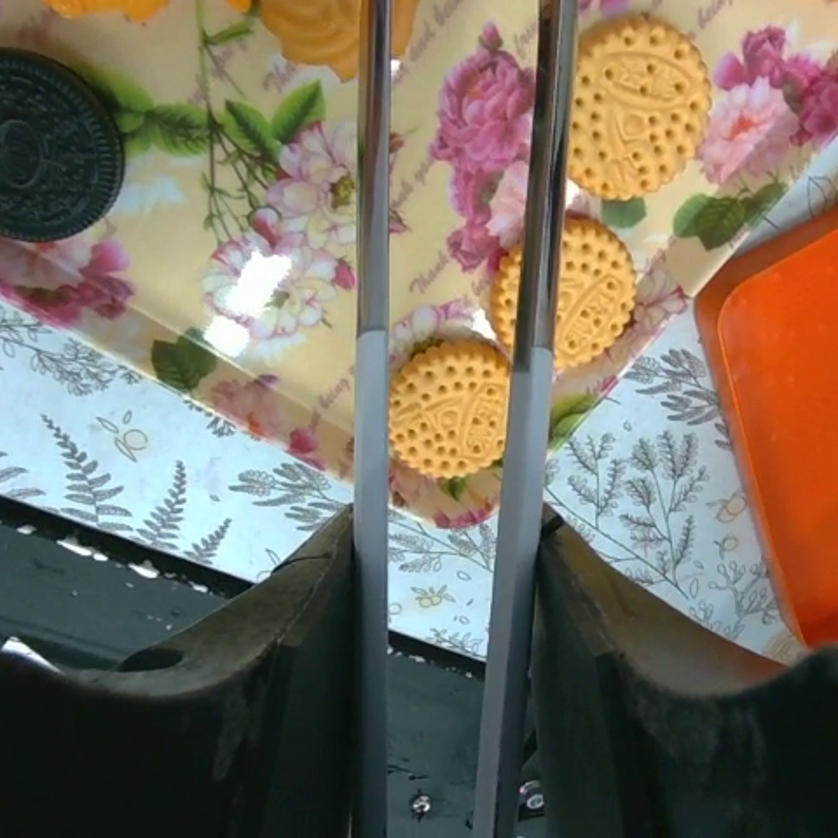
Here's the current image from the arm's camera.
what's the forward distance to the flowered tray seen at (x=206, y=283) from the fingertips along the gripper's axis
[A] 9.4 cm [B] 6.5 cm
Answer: [A] 9.4 cm
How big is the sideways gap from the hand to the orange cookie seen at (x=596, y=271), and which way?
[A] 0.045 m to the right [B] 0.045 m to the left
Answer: [A] 0.045 m to the right
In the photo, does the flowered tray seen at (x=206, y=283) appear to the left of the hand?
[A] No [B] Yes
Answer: [B] Yes
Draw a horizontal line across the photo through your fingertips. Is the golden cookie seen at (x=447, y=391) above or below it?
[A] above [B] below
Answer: [A] above
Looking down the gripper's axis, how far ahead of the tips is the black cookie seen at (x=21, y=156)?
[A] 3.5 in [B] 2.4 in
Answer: [A] 3.5 in
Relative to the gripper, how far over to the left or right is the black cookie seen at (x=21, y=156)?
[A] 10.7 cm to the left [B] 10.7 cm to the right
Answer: [A] 10.7 cm to the left
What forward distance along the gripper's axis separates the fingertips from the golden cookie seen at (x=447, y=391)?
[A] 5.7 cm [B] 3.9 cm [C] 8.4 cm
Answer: [C] 8.4 cm
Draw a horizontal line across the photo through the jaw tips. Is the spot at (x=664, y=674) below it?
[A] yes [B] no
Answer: [A] yes
